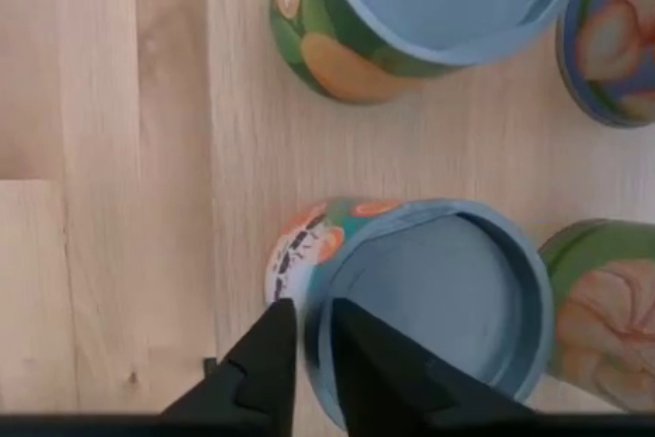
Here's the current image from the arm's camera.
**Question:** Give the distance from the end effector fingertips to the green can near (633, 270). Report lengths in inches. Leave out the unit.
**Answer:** 4.3

